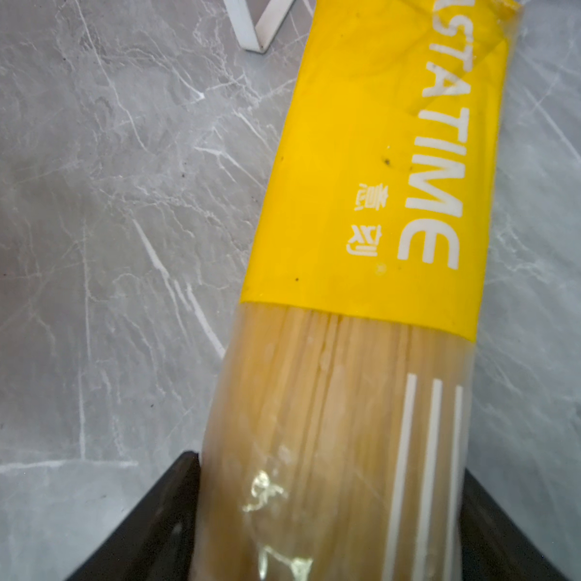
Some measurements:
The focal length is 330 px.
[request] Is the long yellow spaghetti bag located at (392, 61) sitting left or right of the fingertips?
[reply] right
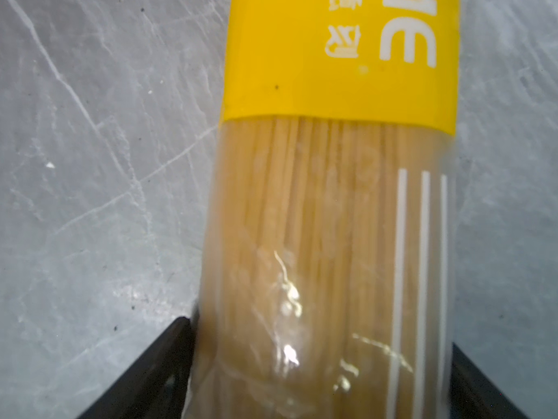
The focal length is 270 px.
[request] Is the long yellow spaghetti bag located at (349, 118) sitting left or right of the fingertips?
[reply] right
